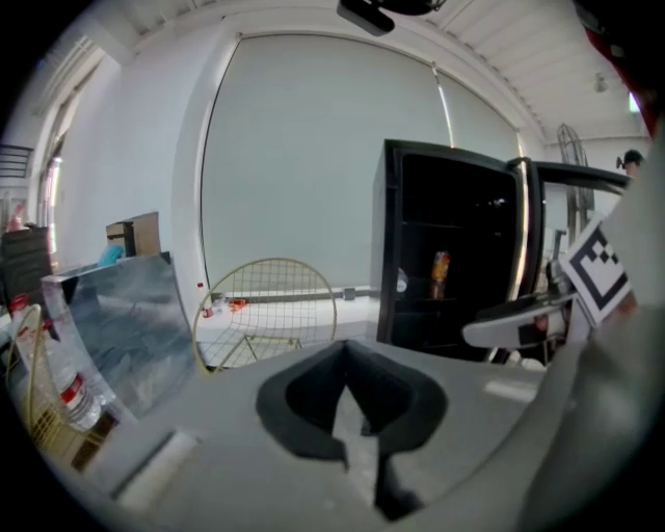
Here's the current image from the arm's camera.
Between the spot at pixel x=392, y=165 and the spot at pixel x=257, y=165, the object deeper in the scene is the spot at pixel x=257, y=165.
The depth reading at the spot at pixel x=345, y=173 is 0.778 m.
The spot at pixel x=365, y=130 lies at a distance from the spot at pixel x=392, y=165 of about 0.730 m.
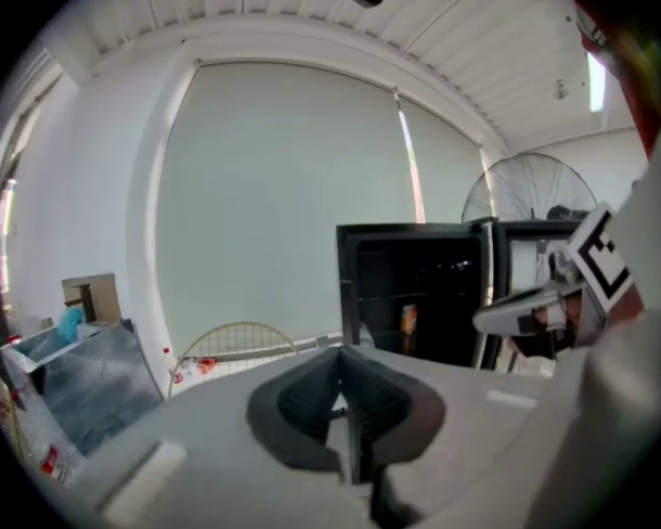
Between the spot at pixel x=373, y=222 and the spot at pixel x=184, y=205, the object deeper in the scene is the spot at pixel x=373, y=222.
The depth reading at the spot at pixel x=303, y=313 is 0.898 m.
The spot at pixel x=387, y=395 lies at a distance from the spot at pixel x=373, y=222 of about 1.016 m.
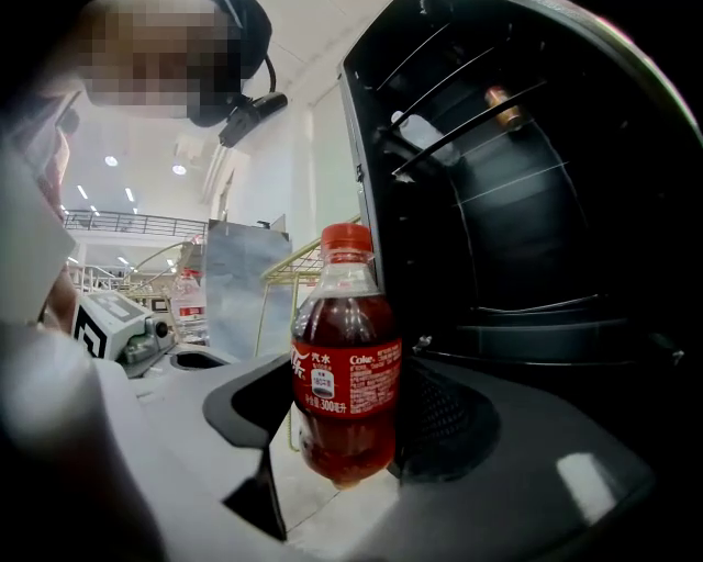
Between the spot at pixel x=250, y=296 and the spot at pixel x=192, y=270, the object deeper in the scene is the spot at pixel x=192, y=270.
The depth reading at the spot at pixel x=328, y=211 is 1.148 m.
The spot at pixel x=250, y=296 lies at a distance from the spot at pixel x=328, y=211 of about 0.773 m.
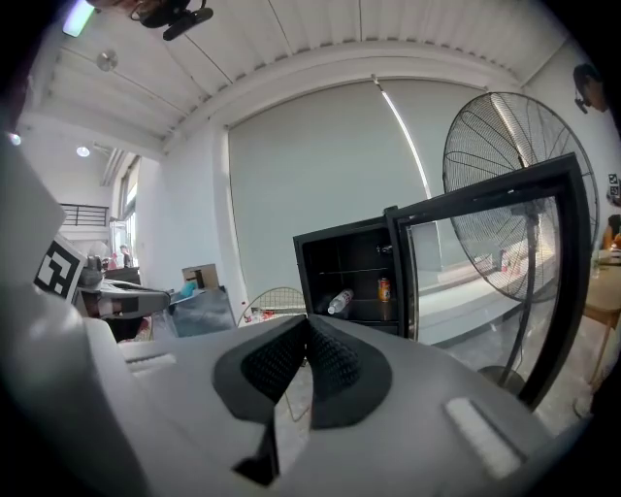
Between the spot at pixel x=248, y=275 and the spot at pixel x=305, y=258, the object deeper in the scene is the spot at pixel x=248, y=275.
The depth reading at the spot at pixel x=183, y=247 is 1.228 m.
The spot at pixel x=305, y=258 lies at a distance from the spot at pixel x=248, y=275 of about 0.931 m.
